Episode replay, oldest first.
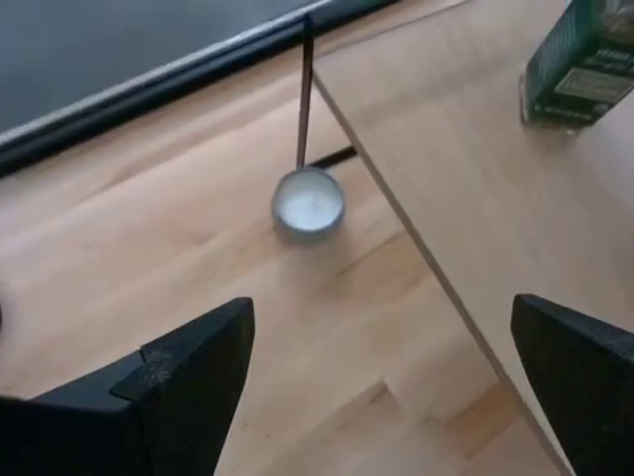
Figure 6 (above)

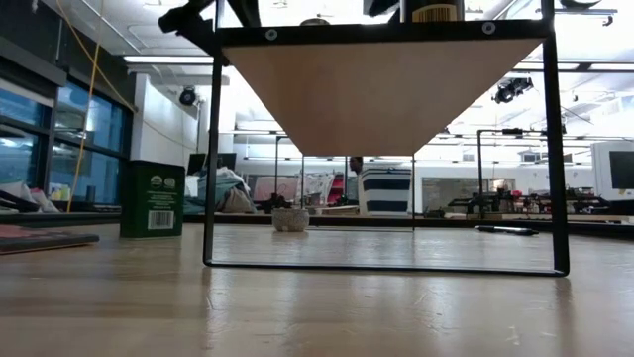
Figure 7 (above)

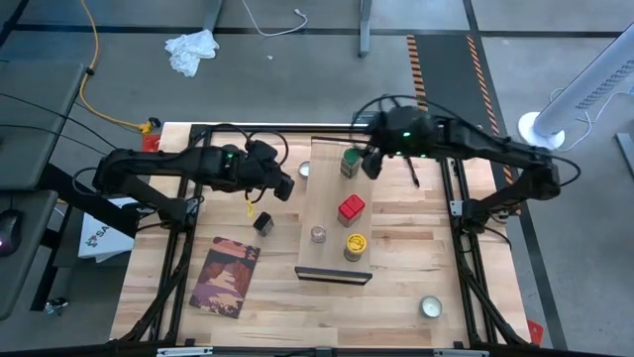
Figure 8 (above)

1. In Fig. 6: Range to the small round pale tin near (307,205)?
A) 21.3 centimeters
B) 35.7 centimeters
B
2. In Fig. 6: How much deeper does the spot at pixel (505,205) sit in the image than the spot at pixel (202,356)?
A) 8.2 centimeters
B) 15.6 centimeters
B
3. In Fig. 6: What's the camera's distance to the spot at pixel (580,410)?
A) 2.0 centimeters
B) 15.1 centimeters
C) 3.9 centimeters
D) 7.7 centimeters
D
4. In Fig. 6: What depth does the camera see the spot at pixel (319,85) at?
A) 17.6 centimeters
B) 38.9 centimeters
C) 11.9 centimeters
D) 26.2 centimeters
D
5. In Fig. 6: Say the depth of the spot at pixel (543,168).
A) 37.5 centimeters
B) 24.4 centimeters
B
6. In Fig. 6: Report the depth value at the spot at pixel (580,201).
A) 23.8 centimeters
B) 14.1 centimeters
A
